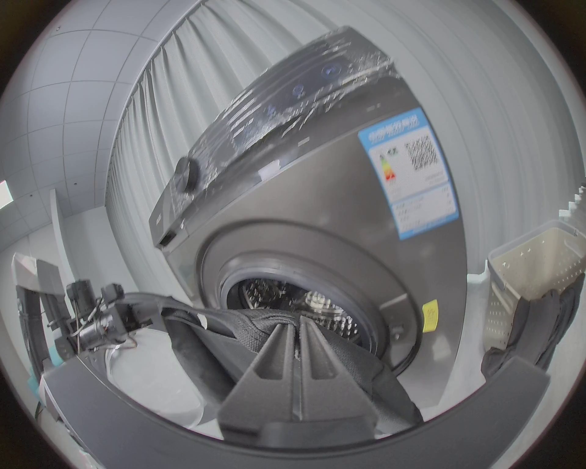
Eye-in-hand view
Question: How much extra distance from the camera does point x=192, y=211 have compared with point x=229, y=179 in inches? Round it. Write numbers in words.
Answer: Two inches

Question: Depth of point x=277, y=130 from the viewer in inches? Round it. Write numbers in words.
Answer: Six inches

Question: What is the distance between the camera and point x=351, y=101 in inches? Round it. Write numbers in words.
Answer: Four inches

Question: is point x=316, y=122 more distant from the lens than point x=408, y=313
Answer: No

